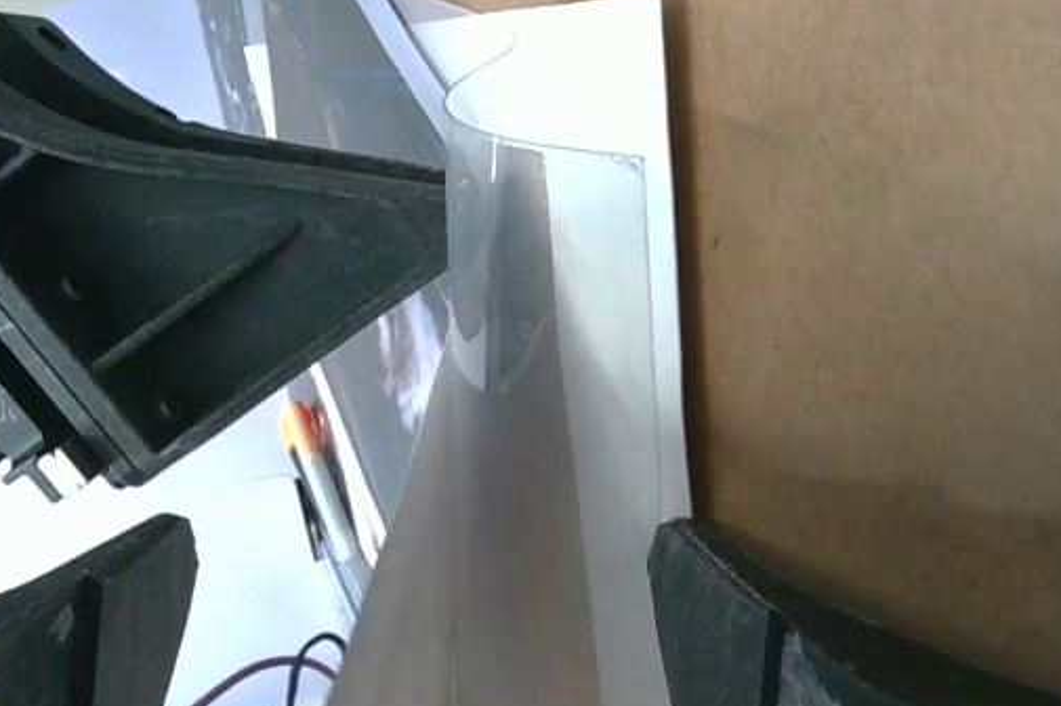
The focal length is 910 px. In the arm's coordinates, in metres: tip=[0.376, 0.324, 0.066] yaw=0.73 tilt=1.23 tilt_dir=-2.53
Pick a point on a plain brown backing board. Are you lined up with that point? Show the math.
Plain brown backing board: at (1015, 135)
Spot straight below the gripper: (639, 471)
Offset right in the picture ≈ 0.037 m
Offset up in the picture ≈ 0.079 m
Picture right, in the arm's axes = (cos(yaw), sin(yaw)) = (cos(0.73), sin(0.73)) = (0.745, 0.667)
Picture up, in the arm's axes = (-sin(yaw), cos(yaw)) = (-0.667, 0.745)
Move = offset right * picture right + offset up * picture up = 0.037 * (0.745, 0.667) + 0.079 * (-0.667, 0.745) = (-0.025, 0.084) m
New position = tip + move = (0.376, 0.324) + (-0.025, 0.084) = (0.351, 0.408) m
Distance to move = sqrt((-0.025)^2 + 0.084^2) = 0.088 m
Lined up (within 0.02 m)? 0.088 >= 0.02, so no
